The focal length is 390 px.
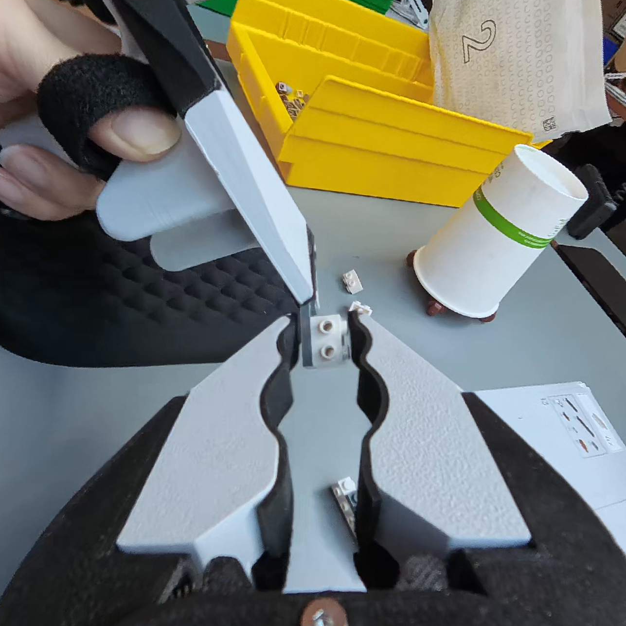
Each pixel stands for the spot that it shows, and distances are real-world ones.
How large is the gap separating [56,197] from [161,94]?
0.221 ft

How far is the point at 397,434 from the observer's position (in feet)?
0.265

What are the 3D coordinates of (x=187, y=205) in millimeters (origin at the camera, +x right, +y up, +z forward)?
(-40, 33, 133)

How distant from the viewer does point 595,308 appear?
45.0 cm

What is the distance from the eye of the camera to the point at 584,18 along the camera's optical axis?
1.190ft

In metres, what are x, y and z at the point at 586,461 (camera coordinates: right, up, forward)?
(0.214, -0.118, 0.285)

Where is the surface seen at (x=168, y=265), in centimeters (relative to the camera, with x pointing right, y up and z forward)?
(-5.9, 1.8, 16.6)

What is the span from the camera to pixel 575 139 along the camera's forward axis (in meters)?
1.852

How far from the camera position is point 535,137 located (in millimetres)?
412

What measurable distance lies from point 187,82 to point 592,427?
372 millimetres

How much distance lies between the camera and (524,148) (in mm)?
292

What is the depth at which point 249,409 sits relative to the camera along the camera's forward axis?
89 millimetres

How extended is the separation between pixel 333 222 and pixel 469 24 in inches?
11.13

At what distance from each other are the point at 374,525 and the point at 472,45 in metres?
0.526

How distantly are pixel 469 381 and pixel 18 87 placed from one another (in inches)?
11.84

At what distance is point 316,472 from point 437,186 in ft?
1.147

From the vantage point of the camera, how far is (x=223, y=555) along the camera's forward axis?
62mm

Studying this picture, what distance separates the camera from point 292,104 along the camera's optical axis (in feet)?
1.588
